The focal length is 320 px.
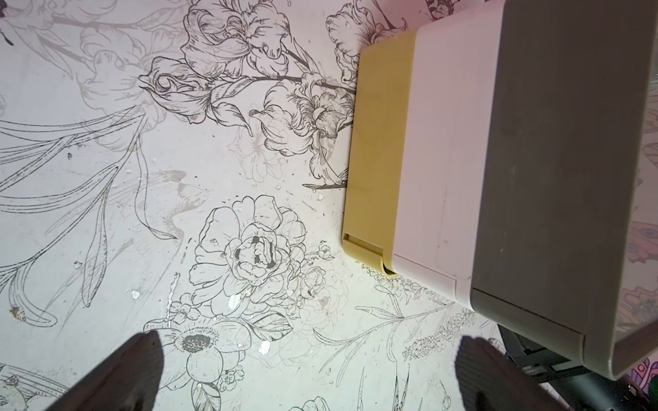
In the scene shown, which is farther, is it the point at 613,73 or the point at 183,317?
the point at 183,317

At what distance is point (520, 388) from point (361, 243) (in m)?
0.228

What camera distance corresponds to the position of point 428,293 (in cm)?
43.2

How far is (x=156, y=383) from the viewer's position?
9.5cm

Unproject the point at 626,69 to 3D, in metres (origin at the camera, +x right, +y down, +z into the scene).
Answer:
(0.139, -0.060, 0.151)

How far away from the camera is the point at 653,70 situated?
0.146 m

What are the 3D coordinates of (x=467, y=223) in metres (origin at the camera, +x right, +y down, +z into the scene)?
(0.091, 0.010, 0.218)

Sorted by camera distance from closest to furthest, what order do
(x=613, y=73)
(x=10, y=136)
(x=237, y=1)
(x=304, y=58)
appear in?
(x=613, y=73) < (x=10, y=136) < (x=237, y=1) < (x=304, y=58)

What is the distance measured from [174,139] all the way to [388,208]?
0.599 feet

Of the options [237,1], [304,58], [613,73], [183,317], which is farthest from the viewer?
[304,58]

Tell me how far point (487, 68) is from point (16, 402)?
375mm

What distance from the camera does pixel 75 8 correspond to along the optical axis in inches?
7.47

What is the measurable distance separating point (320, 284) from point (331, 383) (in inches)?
4.33

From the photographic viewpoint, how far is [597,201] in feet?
0.529

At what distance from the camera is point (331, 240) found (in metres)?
0.333

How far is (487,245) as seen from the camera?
20.7 centimetres

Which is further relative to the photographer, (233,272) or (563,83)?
(233,272)

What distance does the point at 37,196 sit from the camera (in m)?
0.198

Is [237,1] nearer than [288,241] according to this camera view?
Yes

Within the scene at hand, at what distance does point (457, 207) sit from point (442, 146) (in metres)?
0.043

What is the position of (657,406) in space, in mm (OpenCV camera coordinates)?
(282, 160, 307)

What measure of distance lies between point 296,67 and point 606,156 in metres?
0.225

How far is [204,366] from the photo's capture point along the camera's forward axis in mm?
281
